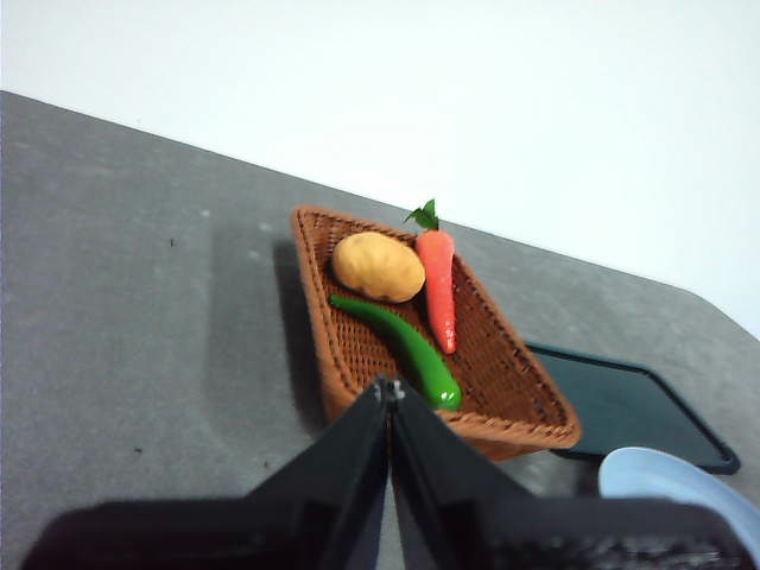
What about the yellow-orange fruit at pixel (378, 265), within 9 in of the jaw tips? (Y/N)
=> N
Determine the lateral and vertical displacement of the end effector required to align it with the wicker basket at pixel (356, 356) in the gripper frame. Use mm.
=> left: 26 mm, down: 135 mm
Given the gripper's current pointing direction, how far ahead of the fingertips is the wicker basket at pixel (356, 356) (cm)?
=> approximately 27.4 cm
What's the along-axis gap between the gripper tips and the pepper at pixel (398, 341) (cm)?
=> approximately 28.6 cm
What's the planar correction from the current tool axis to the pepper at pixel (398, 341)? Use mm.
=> right: 8 mm, down: 127 mm
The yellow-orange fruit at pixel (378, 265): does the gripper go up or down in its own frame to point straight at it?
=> down
